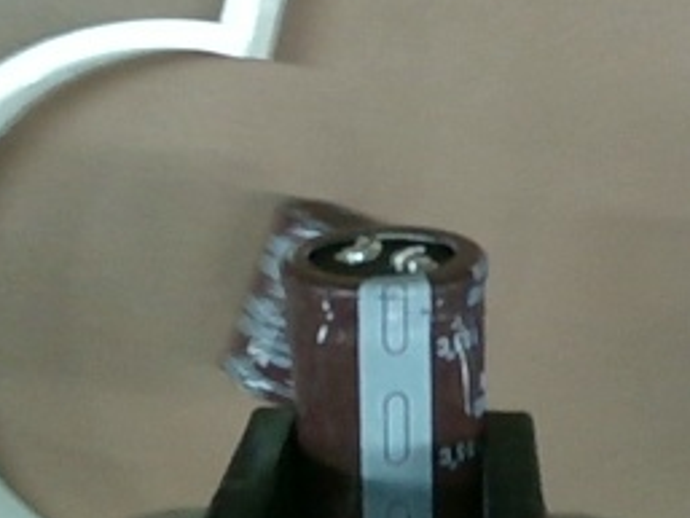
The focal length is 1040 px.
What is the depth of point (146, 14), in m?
0.275
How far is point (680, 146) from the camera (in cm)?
27.2
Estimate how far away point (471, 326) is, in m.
0.144
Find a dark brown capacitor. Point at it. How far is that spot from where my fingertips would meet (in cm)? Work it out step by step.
Where the fingertips would meet: at (388, 506), depth ≈ 16.4 cm
Dark brown capacitor: at (382, 301), depth ≈ 13.9 cm
Forward = object depth - fingertip depth = 13.9 - 16.4 = -2.5 cm
Right of the fingertips ≈ 0.1 cm
Down from the fingertips ≈ -3.7 cm
Straight-line distance = √(forward² + right² + down²) = √((-2.5)² + 0.1² + (-3.7)²) = 4.5 cm
